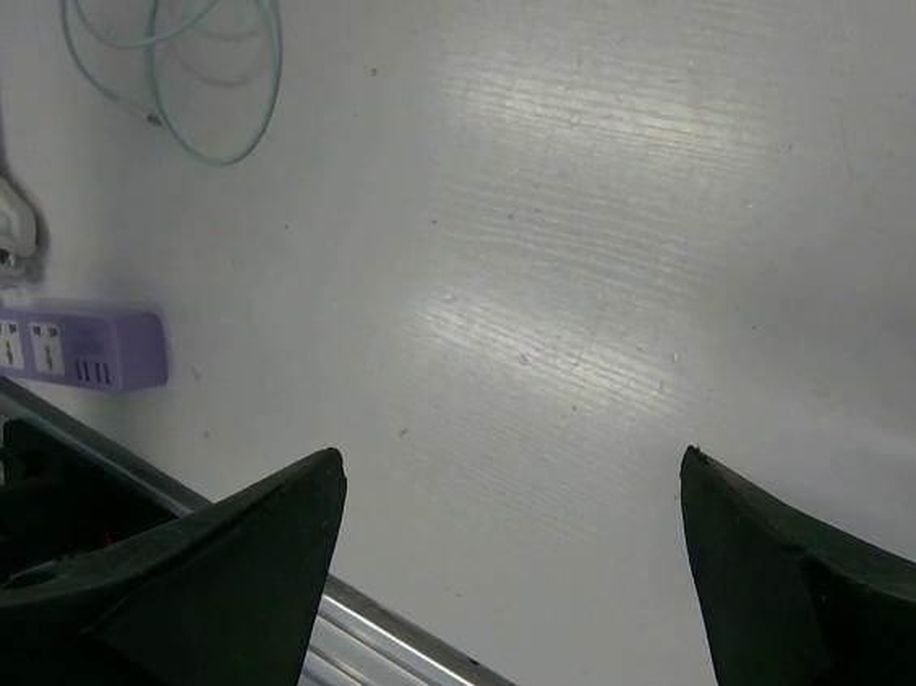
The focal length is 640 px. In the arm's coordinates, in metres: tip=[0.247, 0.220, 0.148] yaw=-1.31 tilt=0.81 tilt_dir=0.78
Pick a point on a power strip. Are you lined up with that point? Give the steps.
Power strip: at (106, 349)
Where the gripper would land, going straight down: (673, 373)
Offset right in the image ≈ -0.347 m
Offset up in the image ≈ -0.008 m (measured parallel to the ground, though from here the point appears above the landing spot)
Image right, in the arm's axes = (cos(yaw), sin(yaw)) = (cos(-1.31), sin(-1.31)) = (0.258, -0.966)
Image up, in the arm's axes = (-sin(yaw), cos(yaw)) = (0.966, 0.258)
Move = offset right × image right + offset up × image up = -0.347 × (0.258, -0.966) + (-0.008) × (0.966, 0.258) = (-0.097, 0.333) m
Target = tip + move = (0.247, 0.220) + (-0.097, 0.333) = (0.150, 0.553) m
Length of the move = √((-0.097)² + 0.333²) = 0.347 m
Lined up (within 0.02 m)? 0.347 ≥ 0.02, so no
